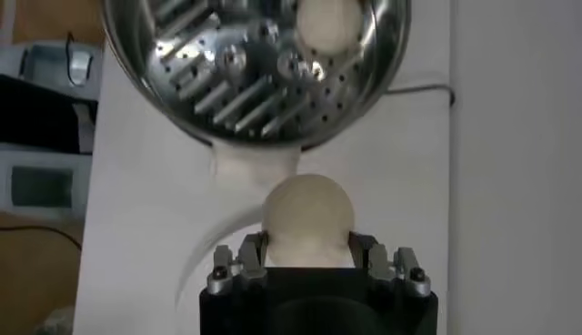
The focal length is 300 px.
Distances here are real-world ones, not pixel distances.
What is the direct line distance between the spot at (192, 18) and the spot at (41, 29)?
Approximately 120.0 cm.

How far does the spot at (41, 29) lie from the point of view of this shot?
Approximately 112.0 cm.

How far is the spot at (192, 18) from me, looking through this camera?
Approximately 34.0 cm.

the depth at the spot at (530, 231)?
Approximately 39.2 cm.

